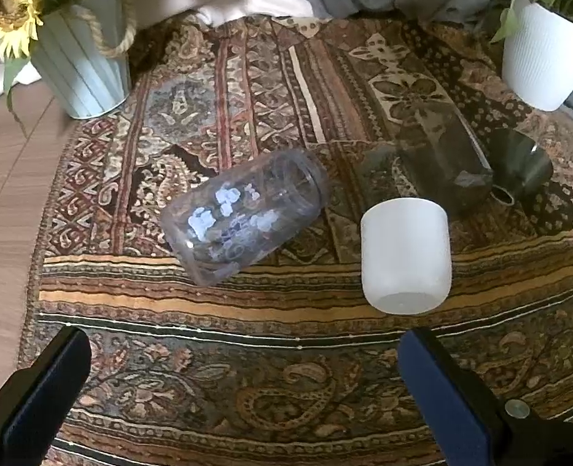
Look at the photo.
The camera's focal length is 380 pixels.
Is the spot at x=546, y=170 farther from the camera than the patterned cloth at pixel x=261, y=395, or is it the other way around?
I'd go with the spot at x=546, y=170.
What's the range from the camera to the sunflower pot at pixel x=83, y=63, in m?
About 0.348m from the camera.
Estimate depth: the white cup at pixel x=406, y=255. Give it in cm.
Roughly 24.3cm from the viewpoint.
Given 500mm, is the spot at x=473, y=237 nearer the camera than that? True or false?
True
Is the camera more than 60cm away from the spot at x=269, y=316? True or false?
False
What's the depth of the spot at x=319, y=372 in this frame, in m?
Looks like 0.253m.
